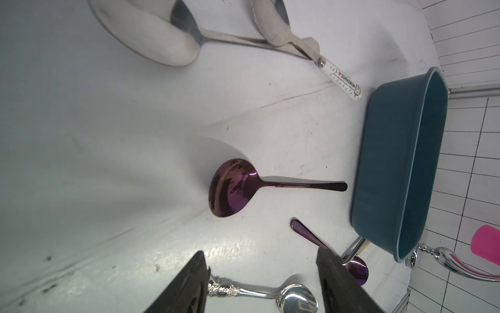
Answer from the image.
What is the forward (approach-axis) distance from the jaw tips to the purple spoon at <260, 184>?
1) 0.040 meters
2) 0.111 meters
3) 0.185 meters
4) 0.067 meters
4) 0.067 meters
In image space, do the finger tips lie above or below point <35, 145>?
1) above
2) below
2) below
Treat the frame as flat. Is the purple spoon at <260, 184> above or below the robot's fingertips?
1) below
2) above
2) above
